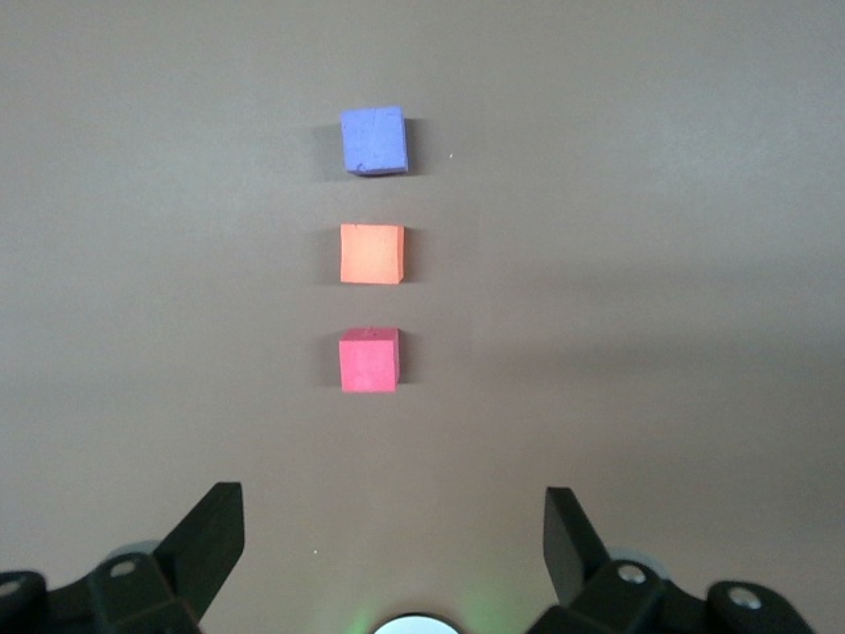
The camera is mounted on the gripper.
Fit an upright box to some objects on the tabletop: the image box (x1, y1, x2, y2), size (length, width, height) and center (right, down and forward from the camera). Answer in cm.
pink cube: [339, 328, 400, 392]; [6.6, 6.3, 5.8]; [-5.7, 4.5, 59.2] cm

